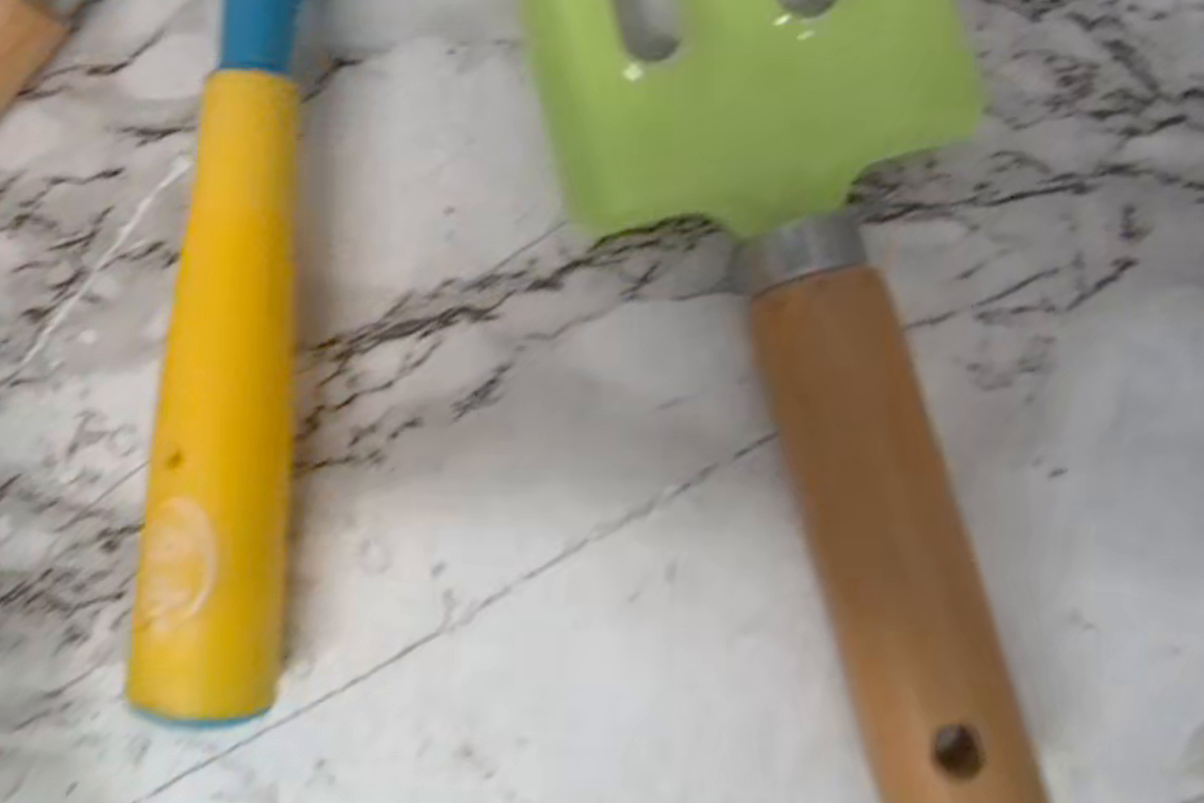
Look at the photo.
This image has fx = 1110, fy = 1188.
[request] Is the yellow handle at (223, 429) positioned on the right or on the left of the lime-green rake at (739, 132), as seen in the image?
[reply] Left
[request] Check this for me: is the yellow handle wider than 1 centimetre?
[reply] Yes
[request] Image-space vertical direction needed to move the yellow handle onto the lime-green rake: up or down?
[reply] Up
